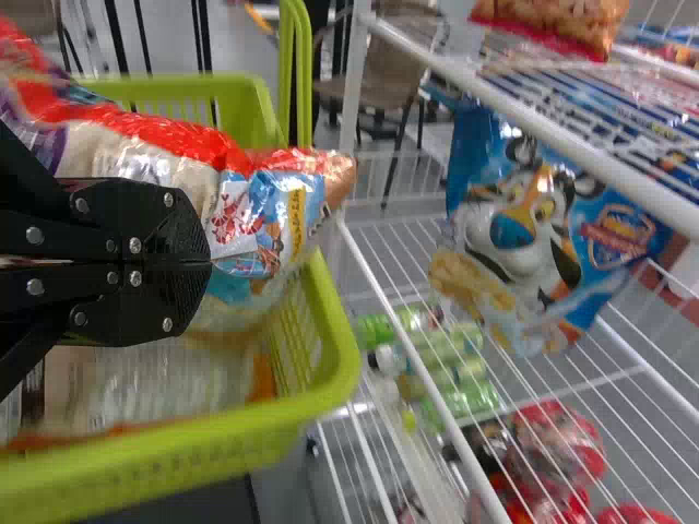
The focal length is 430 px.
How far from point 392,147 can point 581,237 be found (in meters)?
2.188

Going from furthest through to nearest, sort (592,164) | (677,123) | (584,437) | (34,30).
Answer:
(34,30), (584,437), (677,123), (592,164)

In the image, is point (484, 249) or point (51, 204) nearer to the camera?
point (51, 204)

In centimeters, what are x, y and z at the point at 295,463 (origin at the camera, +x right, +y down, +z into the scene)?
(-14.2, 49.3, 103.2)

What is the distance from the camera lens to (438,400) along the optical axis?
1.355ft

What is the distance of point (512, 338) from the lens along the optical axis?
1.526ft

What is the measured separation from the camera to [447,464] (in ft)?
2.073

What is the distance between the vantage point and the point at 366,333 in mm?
787

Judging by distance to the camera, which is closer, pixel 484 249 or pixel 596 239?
pixel 596 239

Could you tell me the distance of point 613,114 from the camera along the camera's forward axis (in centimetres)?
39.3

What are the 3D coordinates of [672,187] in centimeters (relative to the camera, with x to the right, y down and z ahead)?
(25.9, -5.9, 34.8)

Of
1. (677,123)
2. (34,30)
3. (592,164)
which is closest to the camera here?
(592,164)

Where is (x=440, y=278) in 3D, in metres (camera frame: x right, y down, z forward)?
(0.107, 0.024, 0.535)

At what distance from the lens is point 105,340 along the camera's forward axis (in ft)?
0.388

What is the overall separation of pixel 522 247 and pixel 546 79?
0.559 feet

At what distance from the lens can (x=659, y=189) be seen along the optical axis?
0.623 feet

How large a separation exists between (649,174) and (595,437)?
0.292m

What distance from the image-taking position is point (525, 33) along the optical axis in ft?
1.485

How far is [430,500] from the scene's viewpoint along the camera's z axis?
59.5cm

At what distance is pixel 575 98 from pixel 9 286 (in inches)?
18.28

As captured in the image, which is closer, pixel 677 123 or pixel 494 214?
pixel 677 123

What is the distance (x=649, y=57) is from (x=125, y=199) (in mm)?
509

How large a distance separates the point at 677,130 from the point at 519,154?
0.445ft
